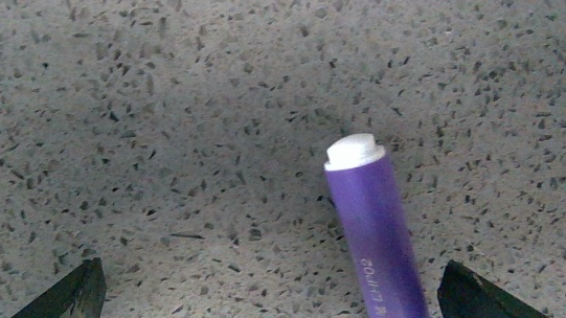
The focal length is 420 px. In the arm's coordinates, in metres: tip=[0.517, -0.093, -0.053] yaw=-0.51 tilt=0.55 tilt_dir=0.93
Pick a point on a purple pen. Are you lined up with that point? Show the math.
Purple pen: at (360, 176)
Going straight down, the gripper lands at: (261, 271)
Error right in the image: about 0.020 m
Error up in the image: about 0.025 m
Image right, in the arm's axes = (cos(yaw), sin(yaw)) = (cos(-0.51), sin(-0.51)) = (0.873, -0.488)
Image up, in the arm's axes = (-sin(yaw), cos(yaw)) = (0.488, 0.873)
Move = error right * image right + error up * image up = 0.020 * (0.873, -0.488) + 0.025 * (0.488, 0.873) = (0.030, 0.012) m
Target = tip + move = (0.517, -0.093) + (0.030, 0.012) = (0.547, -0.081) m
Distance to move = sqrt(0.030^2 + 0.012^2) = 0.032 m
Lined up (within 0.02 m)? 0.032 >= 0.02, so no
